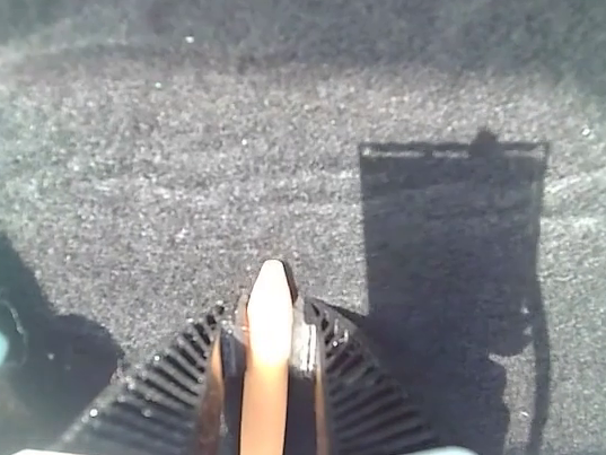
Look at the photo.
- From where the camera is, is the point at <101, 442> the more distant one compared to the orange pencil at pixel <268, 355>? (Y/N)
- N
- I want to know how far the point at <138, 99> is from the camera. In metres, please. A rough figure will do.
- Estimated at 0.10 metres.
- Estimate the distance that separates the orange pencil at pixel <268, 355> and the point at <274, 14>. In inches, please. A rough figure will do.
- The distance is about 3 inches.
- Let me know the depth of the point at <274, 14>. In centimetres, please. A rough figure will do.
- It's about 9 centimetres away.
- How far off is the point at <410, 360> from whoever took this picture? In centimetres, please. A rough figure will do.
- 13 centimetres, roughly.
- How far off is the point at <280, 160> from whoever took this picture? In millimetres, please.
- Maybe 102 millimetres.
